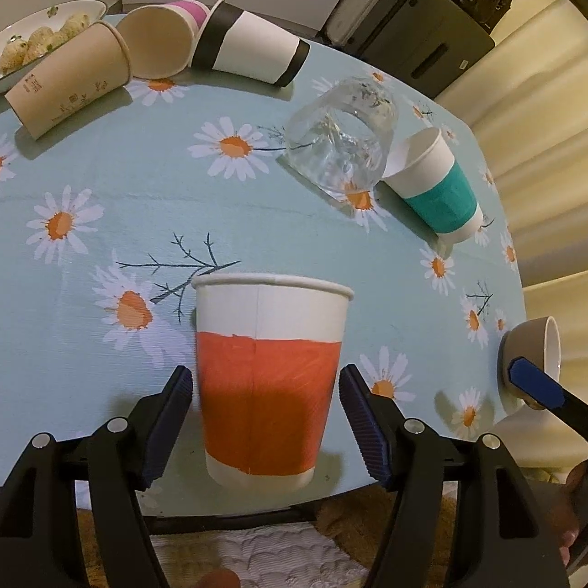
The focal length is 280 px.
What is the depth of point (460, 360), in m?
0.219
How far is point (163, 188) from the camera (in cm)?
16.1
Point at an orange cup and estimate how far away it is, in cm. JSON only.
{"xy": [269, 382], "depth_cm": 9.6}
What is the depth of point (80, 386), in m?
0.125
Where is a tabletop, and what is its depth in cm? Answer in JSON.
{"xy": [93, 268], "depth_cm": 13.9}
